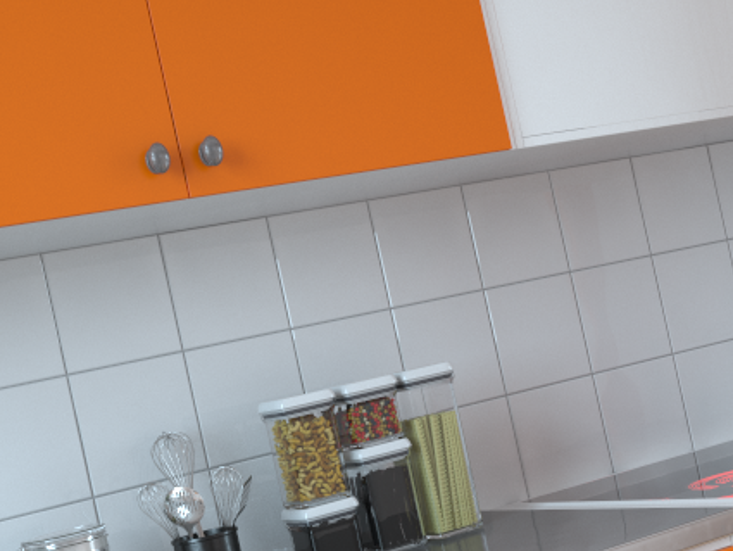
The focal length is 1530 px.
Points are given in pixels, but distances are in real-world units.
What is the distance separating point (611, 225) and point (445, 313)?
394 mm

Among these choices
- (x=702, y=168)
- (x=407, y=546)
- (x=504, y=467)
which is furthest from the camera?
(x=702, y=168)

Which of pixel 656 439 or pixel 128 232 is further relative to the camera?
pixel 656 439

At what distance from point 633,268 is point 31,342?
1.12 m

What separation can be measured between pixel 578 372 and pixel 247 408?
0.64m

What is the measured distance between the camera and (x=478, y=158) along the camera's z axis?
7.54ft

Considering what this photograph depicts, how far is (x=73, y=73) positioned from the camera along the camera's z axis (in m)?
1.98

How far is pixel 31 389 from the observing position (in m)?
2.26

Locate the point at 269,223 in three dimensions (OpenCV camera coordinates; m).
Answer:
(-0.15, -0.08, 2.47)

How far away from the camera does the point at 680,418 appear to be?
110 inches

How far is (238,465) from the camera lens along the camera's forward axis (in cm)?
239

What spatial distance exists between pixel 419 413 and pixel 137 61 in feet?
2.24

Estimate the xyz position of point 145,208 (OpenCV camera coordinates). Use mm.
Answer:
(-291, -88, 2034)

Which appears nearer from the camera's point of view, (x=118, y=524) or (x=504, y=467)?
(x=118, y=524)

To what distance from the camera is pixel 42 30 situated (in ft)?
6.46

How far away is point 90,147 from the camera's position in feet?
6.48

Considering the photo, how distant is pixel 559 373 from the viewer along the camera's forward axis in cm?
268

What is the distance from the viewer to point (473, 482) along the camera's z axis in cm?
233

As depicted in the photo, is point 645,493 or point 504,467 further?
point 504,467

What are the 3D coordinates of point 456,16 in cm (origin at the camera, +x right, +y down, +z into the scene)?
(13, -38, 226)

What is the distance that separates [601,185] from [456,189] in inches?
12.1

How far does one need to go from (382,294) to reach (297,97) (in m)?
0.52

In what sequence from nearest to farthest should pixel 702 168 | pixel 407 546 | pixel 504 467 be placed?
1. pixel 407 546
2. pixel 504 467
3. pixel 702 168
